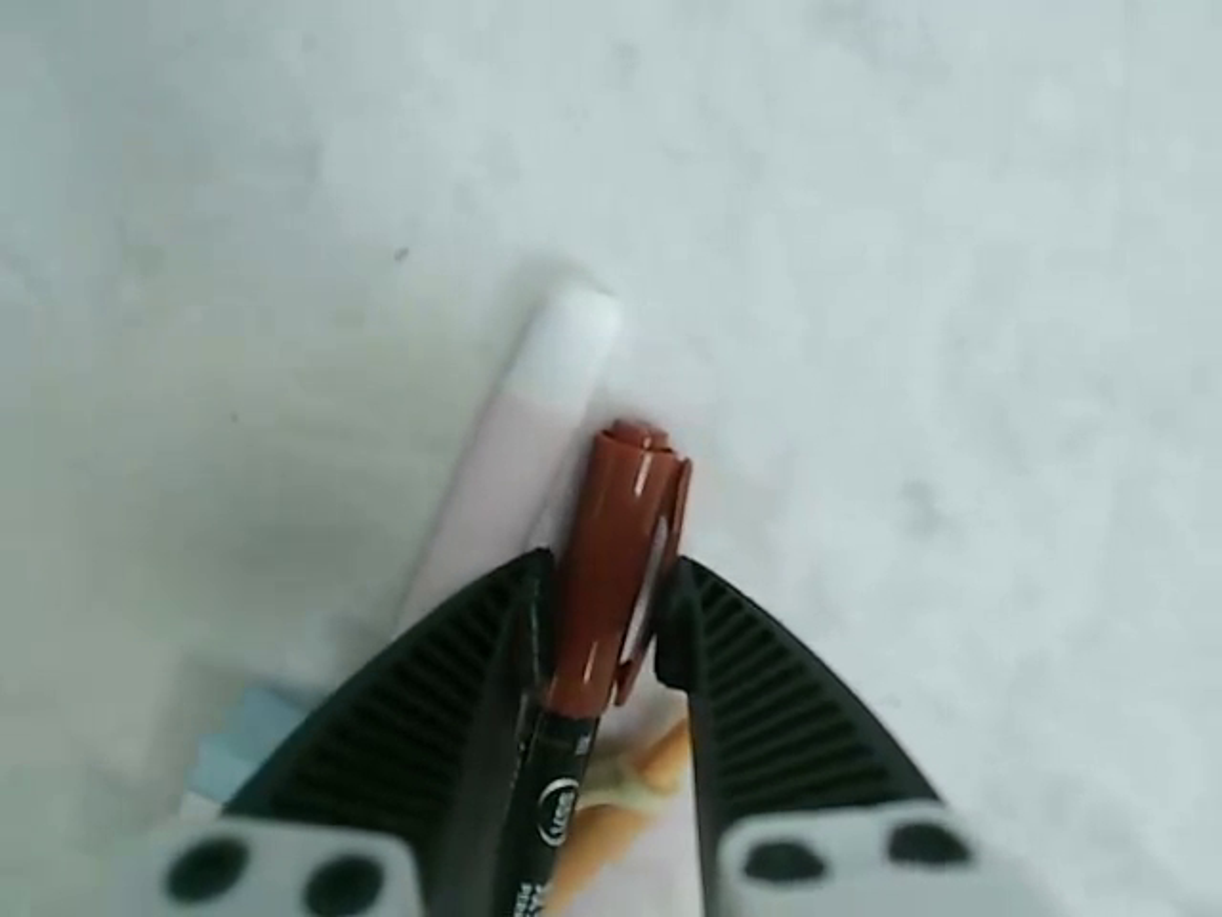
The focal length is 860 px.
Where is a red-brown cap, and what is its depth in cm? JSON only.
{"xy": [623, 507], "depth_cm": 12.5}
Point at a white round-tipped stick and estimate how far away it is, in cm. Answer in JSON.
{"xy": [543, 383], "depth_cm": 12.2}
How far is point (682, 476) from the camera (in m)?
0.123
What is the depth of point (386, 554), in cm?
13.5
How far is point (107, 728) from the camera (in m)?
0.148
